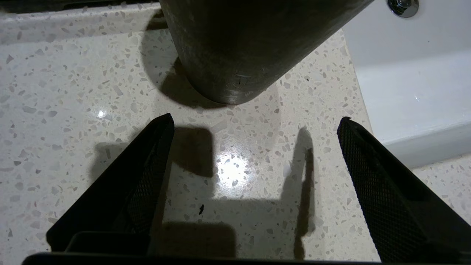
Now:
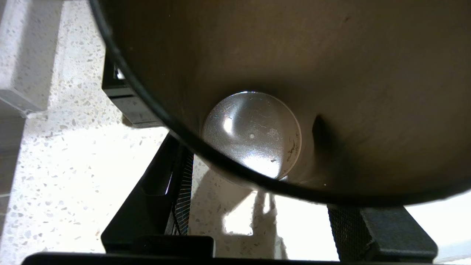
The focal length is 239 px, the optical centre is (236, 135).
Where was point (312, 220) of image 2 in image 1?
[269, 133]
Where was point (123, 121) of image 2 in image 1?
out of view
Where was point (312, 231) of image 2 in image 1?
[268, 146]
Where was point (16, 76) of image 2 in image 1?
out of view
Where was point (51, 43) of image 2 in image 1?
out of view
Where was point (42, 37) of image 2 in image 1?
out of view
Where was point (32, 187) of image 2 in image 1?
out of view
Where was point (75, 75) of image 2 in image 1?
out of view
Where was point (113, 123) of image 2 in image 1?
out of view
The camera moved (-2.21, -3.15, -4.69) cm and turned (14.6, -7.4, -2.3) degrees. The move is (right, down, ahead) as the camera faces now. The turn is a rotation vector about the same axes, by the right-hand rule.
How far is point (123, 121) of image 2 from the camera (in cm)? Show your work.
Match in image 1: out of view, so can't triangulate
Estimated depth ≈ 22.1 cm
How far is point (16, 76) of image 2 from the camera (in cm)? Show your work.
Match in image 1: out of view, so can't triangulate
Estimated depth ≈ 19.2 cm
